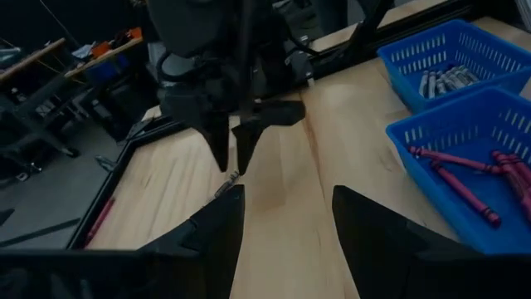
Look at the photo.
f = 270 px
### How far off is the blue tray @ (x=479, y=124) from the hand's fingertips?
10.9 inches

